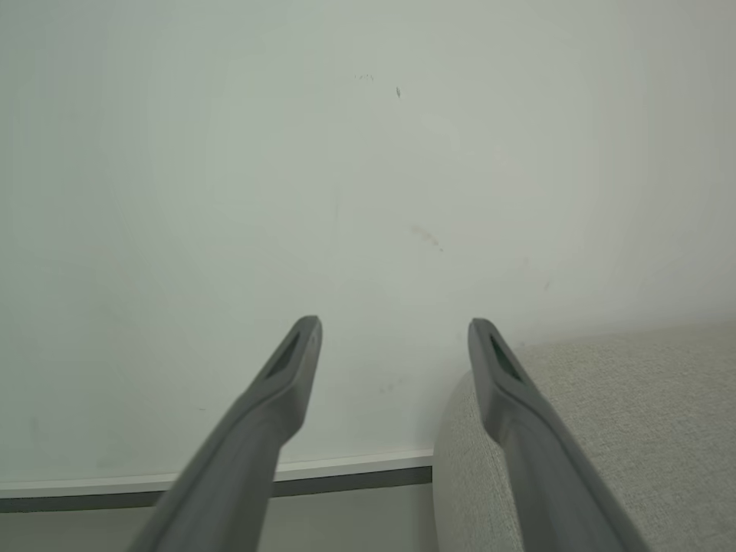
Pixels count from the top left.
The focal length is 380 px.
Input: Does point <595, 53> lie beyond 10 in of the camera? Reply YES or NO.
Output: YES
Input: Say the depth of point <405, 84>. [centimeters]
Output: 41.4 cm
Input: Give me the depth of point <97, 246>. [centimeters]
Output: 48.7 cm
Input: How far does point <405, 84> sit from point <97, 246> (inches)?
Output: 16.5 in
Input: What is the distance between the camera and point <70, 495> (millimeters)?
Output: 652 mm
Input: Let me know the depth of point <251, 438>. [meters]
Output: 0.070 m
